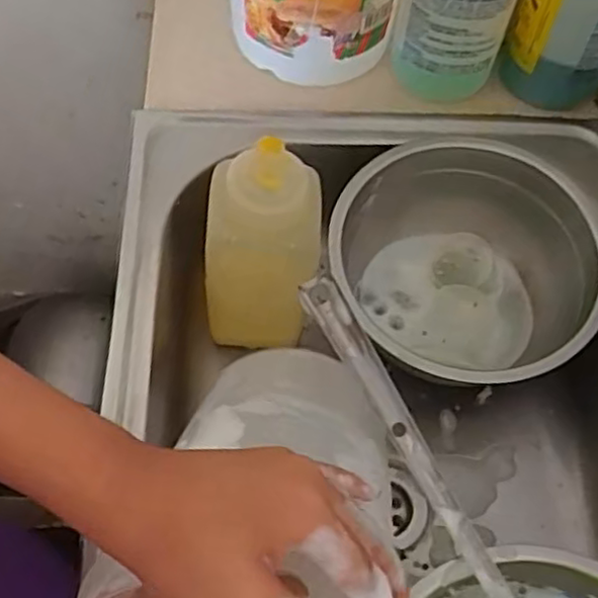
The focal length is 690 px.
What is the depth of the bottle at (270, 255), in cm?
50.4
